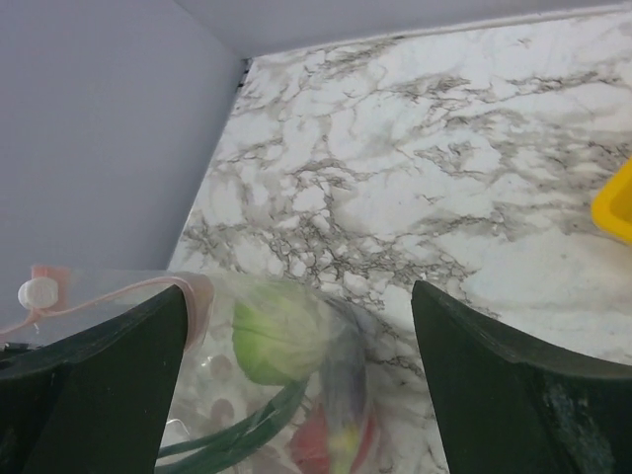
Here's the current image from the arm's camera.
the point at (533, 162) observed depth = 15 in
the point at (556, 112) observed depth = 15 in
the point at (44, 102) observed depth = 22 in
the point at (212, 16) observed depth = 26 in
